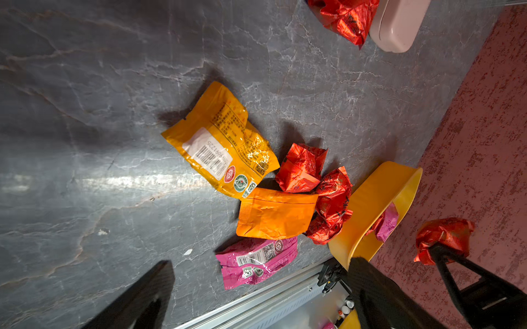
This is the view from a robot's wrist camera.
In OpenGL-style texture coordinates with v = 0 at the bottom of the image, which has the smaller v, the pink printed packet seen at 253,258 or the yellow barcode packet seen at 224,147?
the pink printed packet

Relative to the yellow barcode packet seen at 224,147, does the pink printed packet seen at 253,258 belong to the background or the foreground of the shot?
the background

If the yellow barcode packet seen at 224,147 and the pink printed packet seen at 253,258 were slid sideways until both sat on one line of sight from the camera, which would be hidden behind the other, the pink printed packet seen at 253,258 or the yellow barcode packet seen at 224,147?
the pink printed packet

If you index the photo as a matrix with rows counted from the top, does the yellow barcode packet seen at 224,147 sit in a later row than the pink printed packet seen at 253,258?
no

